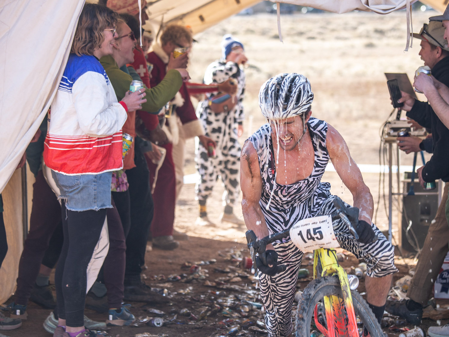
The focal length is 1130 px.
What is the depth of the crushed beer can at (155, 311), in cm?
985.9
